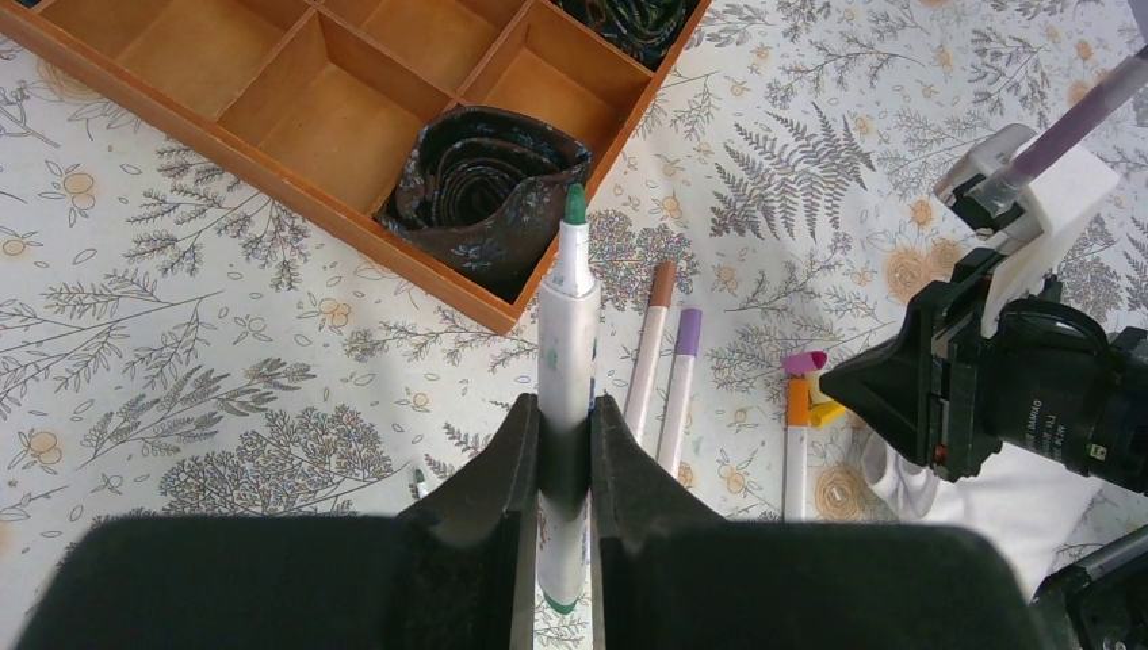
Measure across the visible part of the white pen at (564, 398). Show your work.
Physical size ~ 1.1 cm
Endpoints: (539, 398), (591, 399)
Size in the image = sqrt((591 - 539)**2 + (399 - 398)**2) = 52 px
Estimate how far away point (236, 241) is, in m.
0.312
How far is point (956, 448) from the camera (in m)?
0.269
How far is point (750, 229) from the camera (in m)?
0.401
